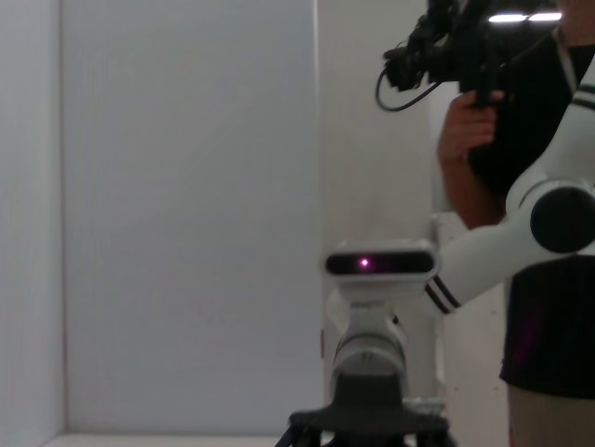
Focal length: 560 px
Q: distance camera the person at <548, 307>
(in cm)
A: 81.3 cm
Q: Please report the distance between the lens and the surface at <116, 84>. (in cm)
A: 82.7 cm
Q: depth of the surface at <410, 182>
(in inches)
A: 62.5 in
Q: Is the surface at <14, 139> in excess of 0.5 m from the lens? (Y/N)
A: Y
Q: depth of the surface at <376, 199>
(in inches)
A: 62.3 in
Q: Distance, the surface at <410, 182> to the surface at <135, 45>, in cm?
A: 95.4 cm
